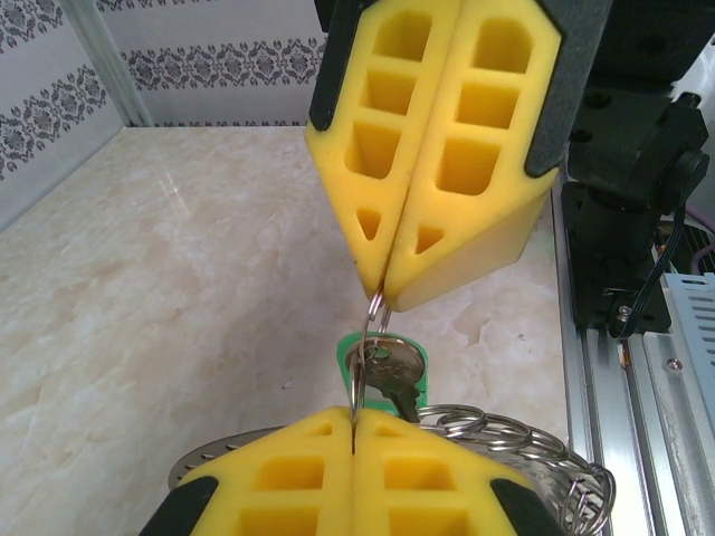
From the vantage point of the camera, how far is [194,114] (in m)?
0.819

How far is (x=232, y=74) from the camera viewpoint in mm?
742

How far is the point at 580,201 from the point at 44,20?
81.7cm

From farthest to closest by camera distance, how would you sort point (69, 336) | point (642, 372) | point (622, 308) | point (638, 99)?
point (69, 336), point (622, 308), point (642, 372), point (638, 99)

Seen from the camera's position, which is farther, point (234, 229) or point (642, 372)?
point (234, 229)

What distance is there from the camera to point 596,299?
36.8 centimetres

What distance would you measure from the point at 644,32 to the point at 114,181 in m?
0.703

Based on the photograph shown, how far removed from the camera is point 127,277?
0.495m

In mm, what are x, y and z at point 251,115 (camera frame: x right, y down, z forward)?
(-176, -281, 787)

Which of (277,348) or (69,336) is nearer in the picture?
(277,348)

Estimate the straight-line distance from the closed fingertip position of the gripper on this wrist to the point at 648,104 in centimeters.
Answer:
11.4

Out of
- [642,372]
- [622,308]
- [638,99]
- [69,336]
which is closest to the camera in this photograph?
[638,99]

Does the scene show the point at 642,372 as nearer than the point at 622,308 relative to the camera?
Yes

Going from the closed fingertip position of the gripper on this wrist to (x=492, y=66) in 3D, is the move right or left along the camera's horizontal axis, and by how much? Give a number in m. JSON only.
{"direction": "right", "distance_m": 0.028}

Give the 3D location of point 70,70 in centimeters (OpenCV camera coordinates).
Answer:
(-46.7, -33.6, 72.7)

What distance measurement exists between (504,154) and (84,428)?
16.12 inches

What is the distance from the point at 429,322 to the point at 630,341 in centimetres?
16.0

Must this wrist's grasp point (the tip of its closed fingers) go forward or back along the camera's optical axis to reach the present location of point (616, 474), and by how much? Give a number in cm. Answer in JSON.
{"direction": "forward", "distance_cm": 19.0}

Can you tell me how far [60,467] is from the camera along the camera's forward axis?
1.126 ft

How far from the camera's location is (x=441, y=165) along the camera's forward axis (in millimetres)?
85

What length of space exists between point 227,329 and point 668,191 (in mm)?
378

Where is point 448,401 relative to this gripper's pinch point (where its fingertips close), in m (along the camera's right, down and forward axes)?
(0.075, 0.065, 0.243)

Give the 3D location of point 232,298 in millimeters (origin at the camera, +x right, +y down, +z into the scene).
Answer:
(-119, 27, 448)

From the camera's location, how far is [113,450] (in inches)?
13.66

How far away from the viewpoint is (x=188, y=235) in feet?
1.753

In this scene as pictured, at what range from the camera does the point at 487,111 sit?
0.085 meters

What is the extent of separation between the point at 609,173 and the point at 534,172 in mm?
296
